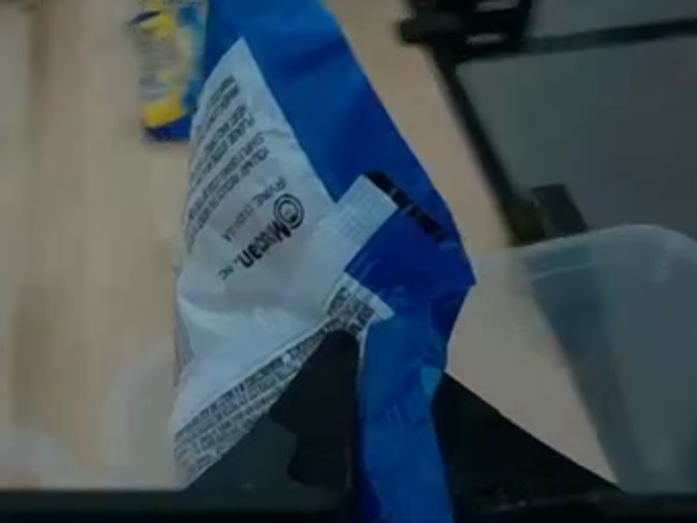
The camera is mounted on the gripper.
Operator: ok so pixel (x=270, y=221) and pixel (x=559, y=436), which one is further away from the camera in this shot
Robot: Pixel (x=559, y=436)
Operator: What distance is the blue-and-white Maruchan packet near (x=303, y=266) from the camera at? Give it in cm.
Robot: 11.3 centimeters
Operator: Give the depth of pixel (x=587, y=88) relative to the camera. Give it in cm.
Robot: 186.1 centimeters
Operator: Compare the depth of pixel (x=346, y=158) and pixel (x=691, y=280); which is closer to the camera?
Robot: Pixel (x=346, y=158)
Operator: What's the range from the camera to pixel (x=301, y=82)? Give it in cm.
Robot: 11.6 centimeters
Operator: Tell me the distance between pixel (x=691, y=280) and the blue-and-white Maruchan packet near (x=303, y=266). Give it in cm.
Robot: 23.0 centimeters
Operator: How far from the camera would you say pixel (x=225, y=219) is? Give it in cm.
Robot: 12.3 centimeters
